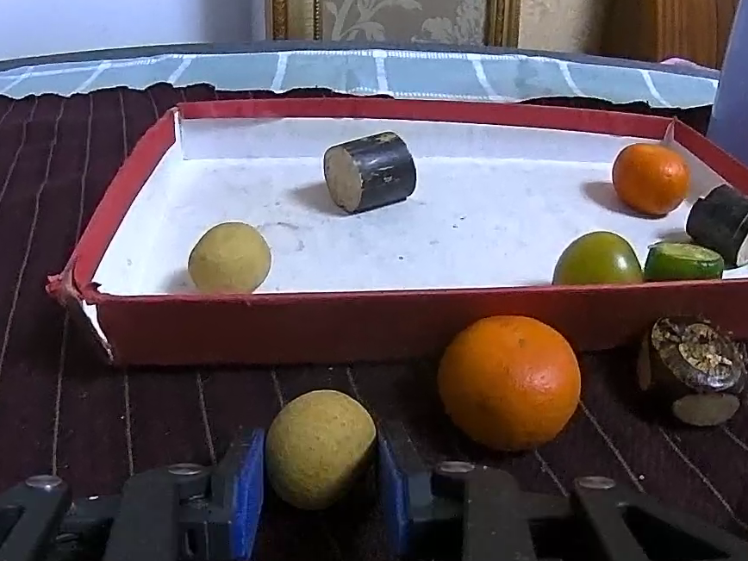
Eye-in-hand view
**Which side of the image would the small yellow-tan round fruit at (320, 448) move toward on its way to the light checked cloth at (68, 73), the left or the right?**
left

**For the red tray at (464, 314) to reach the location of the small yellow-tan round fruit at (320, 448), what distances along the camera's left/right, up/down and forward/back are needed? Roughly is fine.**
4 cm left, 3 cm down and 6 cm back

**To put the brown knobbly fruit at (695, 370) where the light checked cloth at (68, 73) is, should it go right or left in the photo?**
left

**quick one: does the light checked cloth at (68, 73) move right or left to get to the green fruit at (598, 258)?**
right

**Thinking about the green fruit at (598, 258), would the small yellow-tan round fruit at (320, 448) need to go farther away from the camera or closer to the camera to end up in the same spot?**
farther

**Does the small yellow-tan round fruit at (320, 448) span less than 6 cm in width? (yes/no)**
yes

